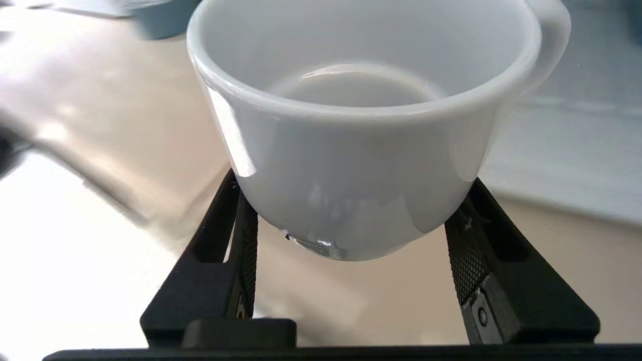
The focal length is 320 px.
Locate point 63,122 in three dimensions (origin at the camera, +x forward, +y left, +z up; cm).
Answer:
(47.0, 37.6, 8.4)

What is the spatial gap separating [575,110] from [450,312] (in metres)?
0.170

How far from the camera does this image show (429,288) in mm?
233

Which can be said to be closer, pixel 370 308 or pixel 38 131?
pixel 370 308

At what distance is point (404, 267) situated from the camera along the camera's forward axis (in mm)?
245

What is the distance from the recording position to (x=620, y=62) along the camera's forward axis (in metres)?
0.247

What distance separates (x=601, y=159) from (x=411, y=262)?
0.140 metres

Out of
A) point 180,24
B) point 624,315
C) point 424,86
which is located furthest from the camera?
point 180,24

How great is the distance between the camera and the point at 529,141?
0.226 m

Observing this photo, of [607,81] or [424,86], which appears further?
[607,81]

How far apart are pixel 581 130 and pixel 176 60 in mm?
520

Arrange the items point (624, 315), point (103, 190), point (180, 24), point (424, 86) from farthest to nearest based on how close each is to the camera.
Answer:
point (180, 24)
point (103, 190)
point (624, 315)
point (424, 86)

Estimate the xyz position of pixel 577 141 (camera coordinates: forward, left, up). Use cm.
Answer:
(21.8, -17.3, 2.6)

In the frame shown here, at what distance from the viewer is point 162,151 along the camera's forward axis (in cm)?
38.2

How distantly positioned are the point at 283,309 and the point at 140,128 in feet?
1.039

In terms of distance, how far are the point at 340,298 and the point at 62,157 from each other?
407 millimetres

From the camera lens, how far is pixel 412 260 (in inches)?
9.70

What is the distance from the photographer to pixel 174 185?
1.129ft

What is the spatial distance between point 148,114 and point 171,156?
0.343 feet

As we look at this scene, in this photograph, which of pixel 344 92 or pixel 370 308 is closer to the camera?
pixel 344 92

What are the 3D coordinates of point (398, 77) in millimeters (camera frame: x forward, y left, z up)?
(126, -29, 40)

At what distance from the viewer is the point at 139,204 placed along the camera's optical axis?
1.110 feet

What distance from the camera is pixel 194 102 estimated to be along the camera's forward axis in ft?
1.405
